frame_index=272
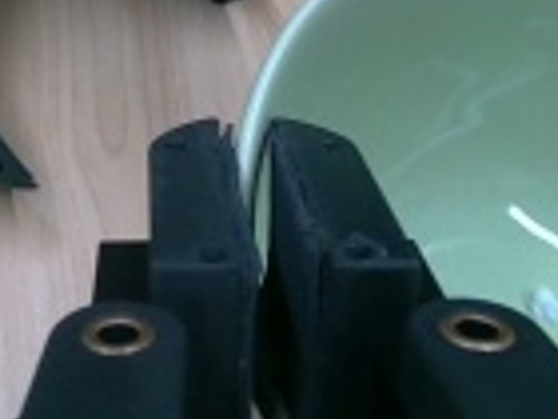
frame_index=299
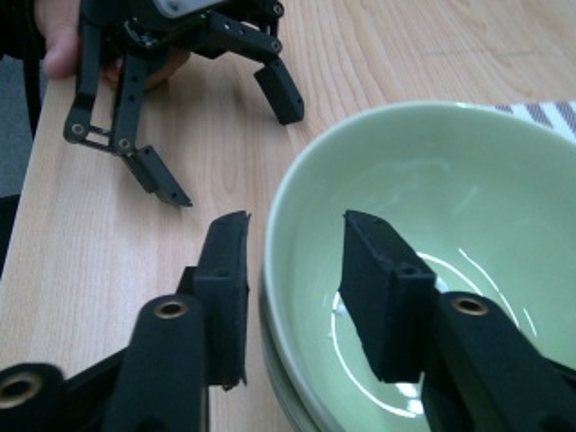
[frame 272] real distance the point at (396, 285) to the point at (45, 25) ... 21.6 cm
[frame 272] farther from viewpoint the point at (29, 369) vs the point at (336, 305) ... the point at (29, 369)
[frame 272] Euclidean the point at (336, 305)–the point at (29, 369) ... 14.9 cm
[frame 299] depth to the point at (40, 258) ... 20.7 cm
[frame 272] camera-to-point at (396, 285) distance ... 8.0 cm
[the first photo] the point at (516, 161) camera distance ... 18.5 cm
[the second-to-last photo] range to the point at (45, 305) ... 21.9 cm
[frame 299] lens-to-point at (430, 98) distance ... 29.6 cm
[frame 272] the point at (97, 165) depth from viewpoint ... 24.2 cm
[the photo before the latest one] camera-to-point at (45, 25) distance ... 26.8 cm
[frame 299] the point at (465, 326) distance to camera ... 6.5 cm
